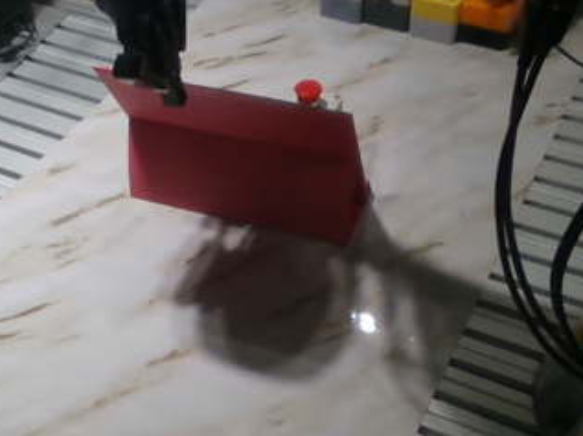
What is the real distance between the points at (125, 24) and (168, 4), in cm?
5.4
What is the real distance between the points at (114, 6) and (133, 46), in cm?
4.0
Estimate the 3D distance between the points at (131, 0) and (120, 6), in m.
0.012
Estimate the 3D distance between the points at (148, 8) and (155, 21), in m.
0.032
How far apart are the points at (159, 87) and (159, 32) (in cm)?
5.2
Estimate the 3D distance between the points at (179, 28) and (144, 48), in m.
0.070
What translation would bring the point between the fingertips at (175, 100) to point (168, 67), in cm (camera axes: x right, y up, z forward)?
-0.1, 2.1, -5.1
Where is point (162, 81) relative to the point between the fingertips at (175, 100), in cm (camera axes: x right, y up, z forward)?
-0.5, 0.6, -5.9
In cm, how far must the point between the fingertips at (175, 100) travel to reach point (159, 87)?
6.3
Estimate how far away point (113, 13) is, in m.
0.732
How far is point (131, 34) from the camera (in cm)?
74.2
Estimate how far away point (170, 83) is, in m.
0.821
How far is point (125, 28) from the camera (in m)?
0.741
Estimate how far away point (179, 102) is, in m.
0.838
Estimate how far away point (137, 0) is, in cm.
71.9
